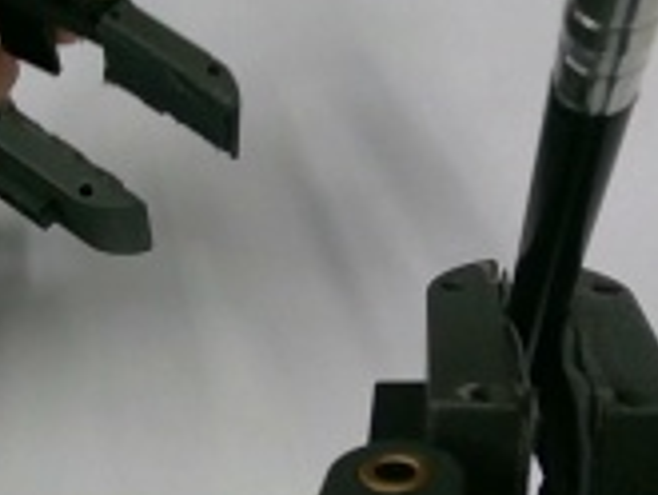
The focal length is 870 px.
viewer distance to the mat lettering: No mat lettering in this image
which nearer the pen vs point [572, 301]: The pen
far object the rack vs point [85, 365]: Not in view
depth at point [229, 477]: 26.9 centimeters
